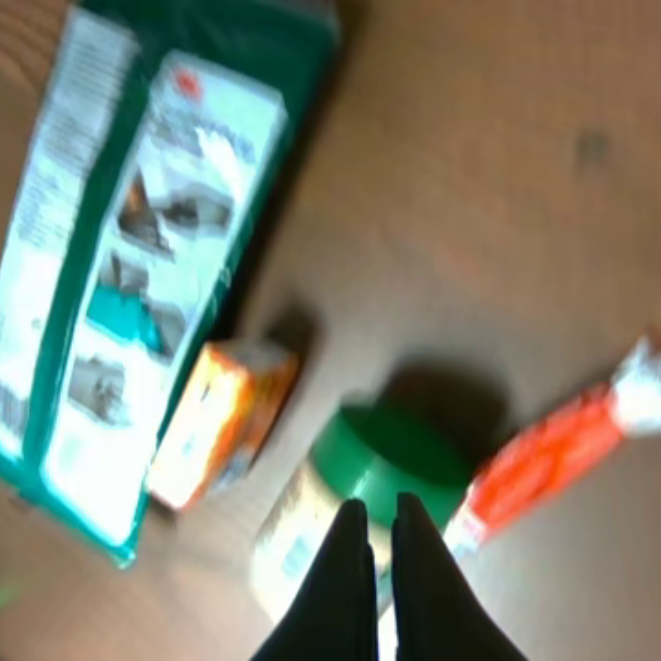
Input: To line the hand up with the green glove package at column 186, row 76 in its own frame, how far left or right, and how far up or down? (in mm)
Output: left: 84, up: 63
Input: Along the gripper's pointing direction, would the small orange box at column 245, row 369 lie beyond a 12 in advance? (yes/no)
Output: no
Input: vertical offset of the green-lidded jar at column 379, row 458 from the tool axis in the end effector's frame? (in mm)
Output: down: 70
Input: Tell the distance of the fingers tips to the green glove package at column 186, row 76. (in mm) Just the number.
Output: 244
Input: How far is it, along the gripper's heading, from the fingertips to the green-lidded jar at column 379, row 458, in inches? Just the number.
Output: 4.6
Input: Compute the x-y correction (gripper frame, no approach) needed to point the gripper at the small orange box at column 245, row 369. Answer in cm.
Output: left: 5.6, down: 5.7
